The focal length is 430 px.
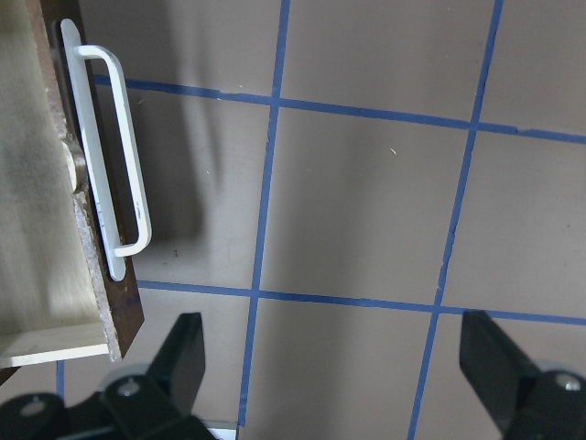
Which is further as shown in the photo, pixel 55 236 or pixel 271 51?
pixel 271 51

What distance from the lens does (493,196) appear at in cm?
53.2

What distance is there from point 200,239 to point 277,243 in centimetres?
9.4

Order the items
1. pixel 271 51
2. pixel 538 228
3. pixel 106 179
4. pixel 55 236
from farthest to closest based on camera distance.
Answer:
pixel 538 228 > pixel 271 51 > pixel 55 236 > pixel 106 179

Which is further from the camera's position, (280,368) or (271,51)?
(280,368)

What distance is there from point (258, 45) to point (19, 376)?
1.665 feet

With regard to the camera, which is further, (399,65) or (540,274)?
(540,274)

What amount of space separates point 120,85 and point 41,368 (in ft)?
1.323

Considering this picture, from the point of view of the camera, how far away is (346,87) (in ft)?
1.612

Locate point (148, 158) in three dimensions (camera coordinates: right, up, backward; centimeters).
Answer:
(-17.5, 7.0, -49.5)

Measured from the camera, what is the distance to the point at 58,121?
311 millimetres

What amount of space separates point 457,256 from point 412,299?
79mm

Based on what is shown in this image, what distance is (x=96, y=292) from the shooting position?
337mm

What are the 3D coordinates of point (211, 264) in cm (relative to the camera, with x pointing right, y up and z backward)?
(-11.0, -5.6, -52.8)

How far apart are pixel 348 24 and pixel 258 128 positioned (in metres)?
0.153

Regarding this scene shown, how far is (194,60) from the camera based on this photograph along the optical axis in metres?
0.475

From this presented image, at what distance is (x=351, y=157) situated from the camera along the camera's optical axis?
1.672ft

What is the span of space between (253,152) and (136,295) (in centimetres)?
20.3

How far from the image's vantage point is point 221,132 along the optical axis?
1.621 feet

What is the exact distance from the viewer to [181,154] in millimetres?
496

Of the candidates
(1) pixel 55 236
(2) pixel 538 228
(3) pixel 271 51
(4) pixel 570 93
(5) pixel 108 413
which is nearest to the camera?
(5) pixel 108 413

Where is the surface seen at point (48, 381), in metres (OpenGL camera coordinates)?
(-0.324, -0.210, -0.549)

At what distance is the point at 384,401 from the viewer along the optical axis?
58.7 cm
